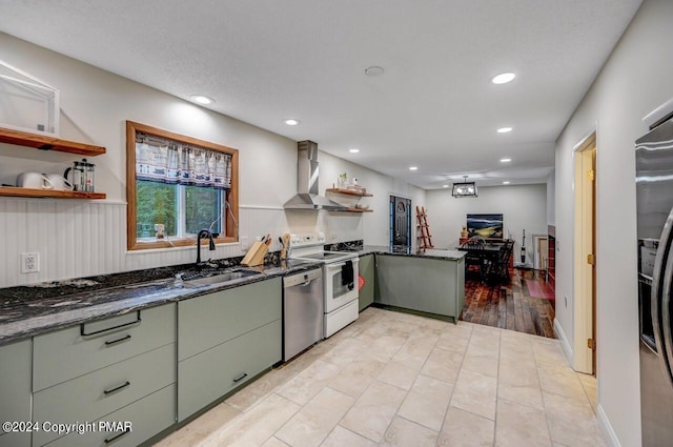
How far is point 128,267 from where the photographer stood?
222cm

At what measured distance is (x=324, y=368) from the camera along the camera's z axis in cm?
269

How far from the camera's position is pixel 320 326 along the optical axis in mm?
3178

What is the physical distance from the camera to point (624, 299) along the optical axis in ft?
5.27

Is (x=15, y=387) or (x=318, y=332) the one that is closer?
(x=15, y=387)

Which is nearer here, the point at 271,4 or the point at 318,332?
the point at 271,4

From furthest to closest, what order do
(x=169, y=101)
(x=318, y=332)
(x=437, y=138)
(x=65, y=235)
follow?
(x=437, y=138) > (x=318, y=332) > (x=169, y=101) > (x=65, y=235)

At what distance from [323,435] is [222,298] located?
3.76ft

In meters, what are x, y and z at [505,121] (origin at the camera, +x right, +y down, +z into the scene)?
(1.80, -1.09, 3.09)

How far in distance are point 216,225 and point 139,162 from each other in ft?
3.05

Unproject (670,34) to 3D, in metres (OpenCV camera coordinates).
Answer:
(1.36, -0.77, 1.18)

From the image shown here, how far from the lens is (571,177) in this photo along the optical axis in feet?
9.36

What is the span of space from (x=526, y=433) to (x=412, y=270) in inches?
93.4

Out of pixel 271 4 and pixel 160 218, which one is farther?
pixel 160 218

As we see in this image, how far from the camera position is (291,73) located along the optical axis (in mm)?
2127

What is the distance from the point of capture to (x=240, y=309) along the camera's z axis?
2.28 metres

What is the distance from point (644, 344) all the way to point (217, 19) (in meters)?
2.60

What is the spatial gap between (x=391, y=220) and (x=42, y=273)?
6215 mm

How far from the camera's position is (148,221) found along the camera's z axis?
2480 mm

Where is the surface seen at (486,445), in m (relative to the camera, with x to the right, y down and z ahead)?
(0.92, 1.36, 1.78)

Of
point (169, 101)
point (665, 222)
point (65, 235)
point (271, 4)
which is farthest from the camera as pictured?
point (169, 101)

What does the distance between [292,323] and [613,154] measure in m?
2.74

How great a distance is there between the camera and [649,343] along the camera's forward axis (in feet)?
3.99
